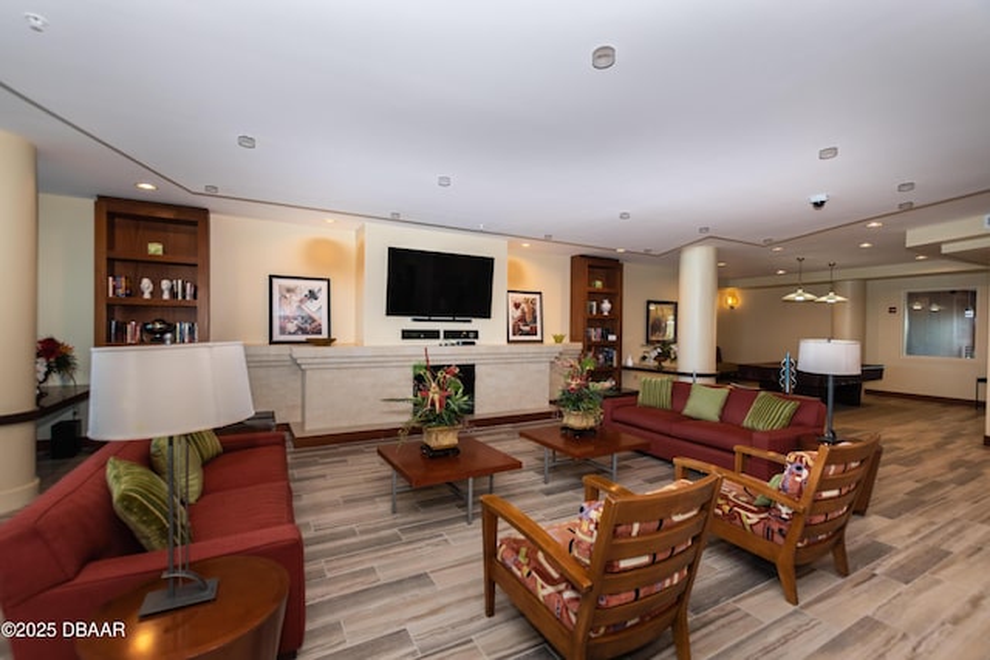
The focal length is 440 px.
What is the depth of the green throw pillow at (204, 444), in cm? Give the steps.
Edge pixels: (189, 433), (208, 462)
Real size ≈ 25.5 cm
Size in the image = √((208 − 189)² + (462 − 433)²) = 35 px
Depth = focal length × real size ÷ size in the image = 440 × 25.5 ÷ 35 = 320.6 cm
